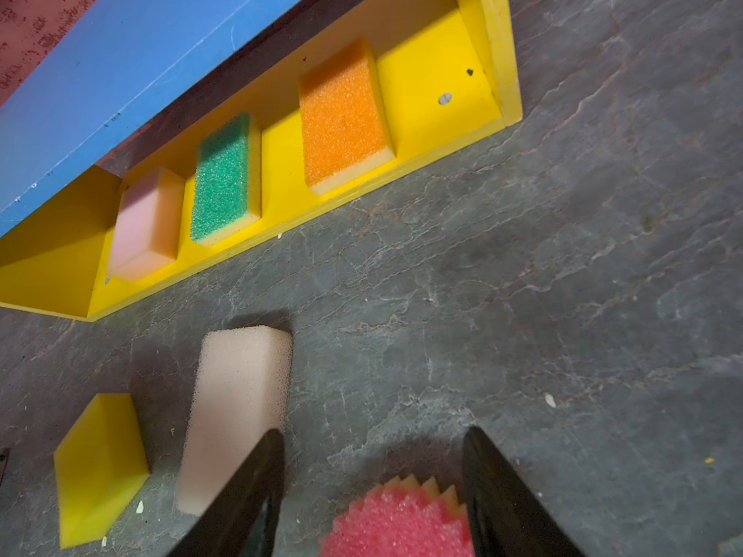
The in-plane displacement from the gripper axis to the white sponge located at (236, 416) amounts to 8.5 centimetres left and 10.2 centimetres down.
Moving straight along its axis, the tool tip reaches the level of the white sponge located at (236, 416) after 9.4 centimetres.
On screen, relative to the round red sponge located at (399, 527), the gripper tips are higher.
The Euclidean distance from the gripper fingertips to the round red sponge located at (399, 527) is 8.2 centimetres.
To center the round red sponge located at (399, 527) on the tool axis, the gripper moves 1.6 centimetres right and 7.8 centimetres down.
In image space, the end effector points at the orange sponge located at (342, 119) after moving up.
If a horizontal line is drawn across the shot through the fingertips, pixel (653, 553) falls below it.
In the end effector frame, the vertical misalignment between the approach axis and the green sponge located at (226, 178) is 0.9 centimetres up.
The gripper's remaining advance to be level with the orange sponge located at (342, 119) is 21.7 centimetres.
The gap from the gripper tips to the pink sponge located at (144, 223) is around 34.2 centimetres.
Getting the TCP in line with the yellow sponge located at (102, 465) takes 21.2 centimetres left and 17.5 centimetres down.
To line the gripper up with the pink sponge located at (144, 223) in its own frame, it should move 22.2 centimetres left and 3.6 centimetres down.
